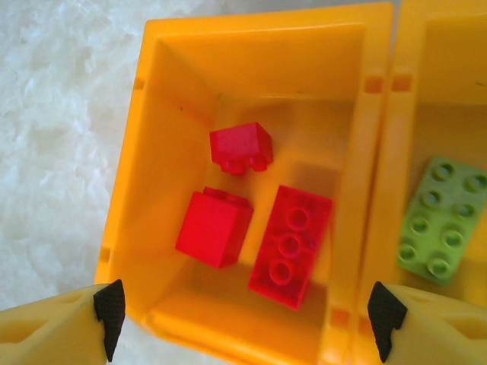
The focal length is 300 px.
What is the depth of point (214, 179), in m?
0.22
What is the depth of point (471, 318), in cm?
6.9
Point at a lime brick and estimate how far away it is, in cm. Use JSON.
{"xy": [441, 220], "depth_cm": 15.6}
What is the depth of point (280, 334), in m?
0.17
